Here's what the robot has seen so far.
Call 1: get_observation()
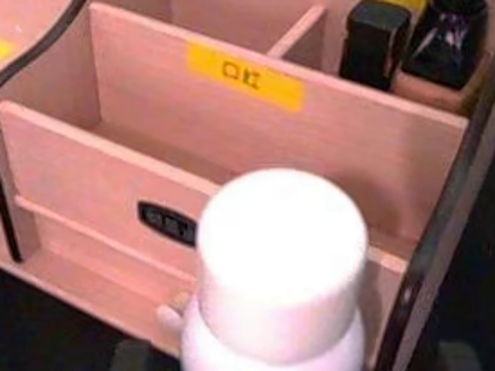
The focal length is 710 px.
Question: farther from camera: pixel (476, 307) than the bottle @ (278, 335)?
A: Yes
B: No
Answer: A: Yes

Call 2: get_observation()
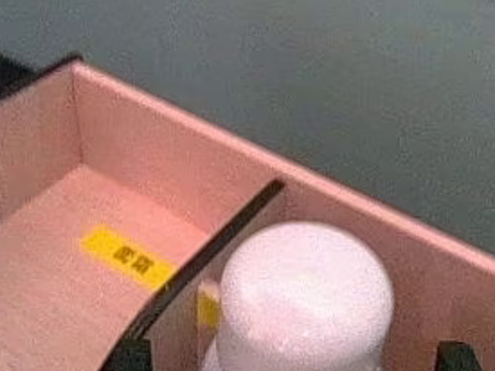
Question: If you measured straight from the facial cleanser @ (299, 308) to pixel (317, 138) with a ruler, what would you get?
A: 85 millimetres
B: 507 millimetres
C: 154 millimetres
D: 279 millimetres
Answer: D: 279 millimetres

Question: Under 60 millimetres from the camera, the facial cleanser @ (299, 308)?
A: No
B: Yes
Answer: A: No

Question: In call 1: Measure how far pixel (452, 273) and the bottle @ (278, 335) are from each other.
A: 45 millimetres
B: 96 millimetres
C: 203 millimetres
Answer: C: 203 millimetres

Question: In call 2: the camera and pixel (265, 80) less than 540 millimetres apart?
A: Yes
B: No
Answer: A: Yes

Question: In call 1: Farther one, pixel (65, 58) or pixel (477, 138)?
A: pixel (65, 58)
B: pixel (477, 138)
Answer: A: pixel (65, 58)

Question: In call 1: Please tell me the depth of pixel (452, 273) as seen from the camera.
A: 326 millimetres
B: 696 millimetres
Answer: A: 326 millimetres

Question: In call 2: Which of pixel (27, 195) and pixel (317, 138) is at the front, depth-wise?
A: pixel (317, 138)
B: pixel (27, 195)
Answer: B: pixel (27, 195)

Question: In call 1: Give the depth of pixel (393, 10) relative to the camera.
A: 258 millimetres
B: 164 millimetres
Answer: A: 258 millimetres

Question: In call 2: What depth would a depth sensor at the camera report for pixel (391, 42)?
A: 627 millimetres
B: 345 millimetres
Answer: B: 345 millimetres

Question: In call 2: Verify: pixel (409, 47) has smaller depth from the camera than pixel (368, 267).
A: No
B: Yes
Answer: A: No

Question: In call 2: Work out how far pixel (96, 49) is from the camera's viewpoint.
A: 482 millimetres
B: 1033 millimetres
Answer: A: 482 millimetres

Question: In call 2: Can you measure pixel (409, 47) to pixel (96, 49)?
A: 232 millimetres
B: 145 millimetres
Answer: A: 232 millimetres

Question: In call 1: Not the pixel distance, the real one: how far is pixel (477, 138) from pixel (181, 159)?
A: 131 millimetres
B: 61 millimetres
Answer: A: 131 millimetres

